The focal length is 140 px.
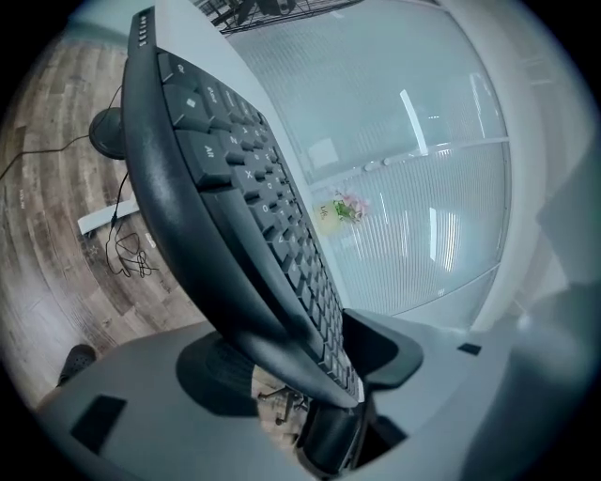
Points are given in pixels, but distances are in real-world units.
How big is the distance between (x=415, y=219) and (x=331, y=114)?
2.126 ft

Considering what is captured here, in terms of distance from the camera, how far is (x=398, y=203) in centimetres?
60.0

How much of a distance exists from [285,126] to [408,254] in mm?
908

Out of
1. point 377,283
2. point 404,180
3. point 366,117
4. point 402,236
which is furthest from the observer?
point 377,283

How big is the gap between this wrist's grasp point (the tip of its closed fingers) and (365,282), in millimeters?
808

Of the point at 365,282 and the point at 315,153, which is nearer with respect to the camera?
the point at 315,153

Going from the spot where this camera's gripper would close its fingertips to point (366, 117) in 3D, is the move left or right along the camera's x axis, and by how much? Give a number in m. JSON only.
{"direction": "right", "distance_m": 0.271}

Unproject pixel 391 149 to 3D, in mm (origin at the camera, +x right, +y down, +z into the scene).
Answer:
(398, -415, 501)

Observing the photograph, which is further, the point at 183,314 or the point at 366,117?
the point at 183,314

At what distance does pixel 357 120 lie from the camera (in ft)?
1.537

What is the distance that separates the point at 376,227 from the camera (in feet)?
2.174

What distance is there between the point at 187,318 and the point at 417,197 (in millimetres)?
1343

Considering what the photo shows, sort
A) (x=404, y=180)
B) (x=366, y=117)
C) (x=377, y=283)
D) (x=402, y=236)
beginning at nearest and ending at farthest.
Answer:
(x=366, y=117) → (x=404, y=180) → (x=402, y=236) → (x=377, y=283)

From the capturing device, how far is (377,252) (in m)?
0.714

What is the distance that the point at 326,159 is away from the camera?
0.558 metres

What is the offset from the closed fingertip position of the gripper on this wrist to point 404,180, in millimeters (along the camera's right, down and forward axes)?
(477, -347, 442)

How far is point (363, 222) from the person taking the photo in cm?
65.9

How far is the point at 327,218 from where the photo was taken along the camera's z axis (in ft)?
1.488

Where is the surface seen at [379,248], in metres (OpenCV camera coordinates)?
(0.420, 0.030, 0.704)

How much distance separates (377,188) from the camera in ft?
1.922

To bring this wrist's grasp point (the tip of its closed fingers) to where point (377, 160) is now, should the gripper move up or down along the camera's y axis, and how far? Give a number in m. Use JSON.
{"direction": "up", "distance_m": 0.417}

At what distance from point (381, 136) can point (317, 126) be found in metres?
0.282

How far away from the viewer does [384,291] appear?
817 mm

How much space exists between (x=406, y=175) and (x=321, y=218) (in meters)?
0.496

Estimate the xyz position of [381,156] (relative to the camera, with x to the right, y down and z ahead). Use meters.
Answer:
(0.354, -0.383, 0.520)

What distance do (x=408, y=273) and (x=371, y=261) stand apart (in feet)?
0.954
